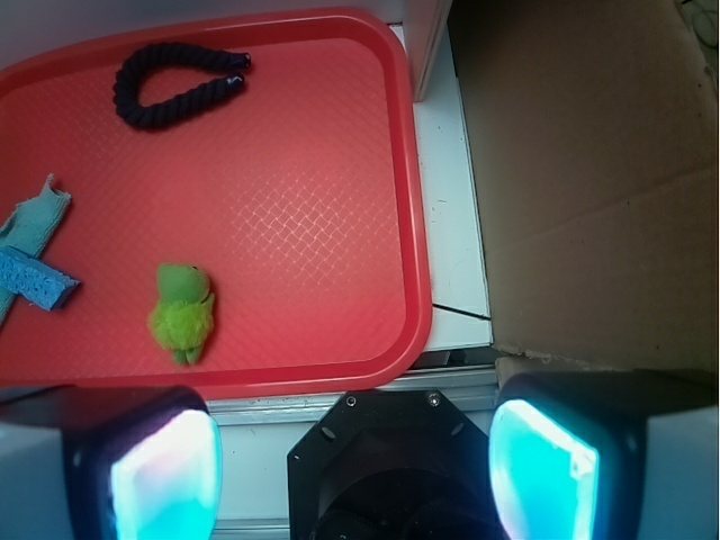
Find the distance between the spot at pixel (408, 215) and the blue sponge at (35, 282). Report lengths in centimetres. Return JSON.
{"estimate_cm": 29.6}

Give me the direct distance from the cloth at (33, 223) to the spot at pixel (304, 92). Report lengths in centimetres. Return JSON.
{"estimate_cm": 25.0}

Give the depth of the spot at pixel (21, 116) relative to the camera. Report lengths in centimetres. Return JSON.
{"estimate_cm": 30.7}

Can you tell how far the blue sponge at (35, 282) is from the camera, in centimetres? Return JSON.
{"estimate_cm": 27.4}

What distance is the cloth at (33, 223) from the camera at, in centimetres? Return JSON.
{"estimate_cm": 28.9}

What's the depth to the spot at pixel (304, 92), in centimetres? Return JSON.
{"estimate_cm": 30.4}

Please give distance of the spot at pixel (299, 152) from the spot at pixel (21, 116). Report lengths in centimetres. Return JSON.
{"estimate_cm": 26.2}

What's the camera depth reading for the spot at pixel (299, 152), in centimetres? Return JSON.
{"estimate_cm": 29.9}

